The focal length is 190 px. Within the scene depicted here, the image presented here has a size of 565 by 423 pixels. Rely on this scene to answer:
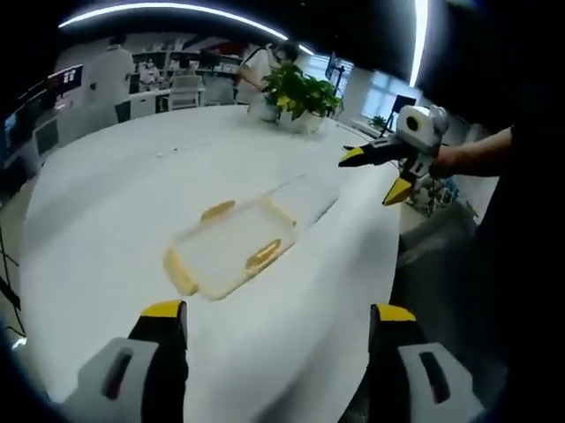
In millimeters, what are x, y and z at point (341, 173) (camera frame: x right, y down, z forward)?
(193, -143, 555)

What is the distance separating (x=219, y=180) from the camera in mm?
366

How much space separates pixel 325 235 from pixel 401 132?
22.7cm

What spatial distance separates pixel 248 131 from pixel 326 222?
51.7 centimetres

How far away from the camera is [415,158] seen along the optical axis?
0.749ft

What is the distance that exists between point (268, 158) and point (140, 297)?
0.451 m

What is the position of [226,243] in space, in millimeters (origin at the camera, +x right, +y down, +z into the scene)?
(-75, 36, 254)

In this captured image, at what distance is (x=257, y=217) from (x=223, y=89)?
3.279m

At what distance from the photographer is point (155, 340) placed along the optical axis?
0.188 feet

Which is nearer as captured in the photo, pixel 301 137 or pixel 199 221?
pixel 199 221

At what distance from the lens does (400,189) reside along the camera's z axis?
0.212m

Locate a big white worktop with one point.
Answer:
(115, 202)

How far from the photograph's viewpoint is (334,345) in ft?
0.571

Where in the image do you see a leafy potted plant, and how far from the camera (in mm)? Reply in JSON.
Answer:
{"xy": [300, 92], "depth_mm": 662}

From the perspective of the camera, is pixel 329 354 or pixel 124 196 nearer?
pixel 329 354

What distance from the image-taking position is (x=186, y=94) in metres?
2.096

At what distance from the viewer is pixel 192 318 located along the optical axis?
0.164 metres

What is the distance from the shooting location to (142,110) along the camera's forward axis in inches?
70.44

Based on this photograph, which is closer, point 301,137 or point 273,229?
point 273,229
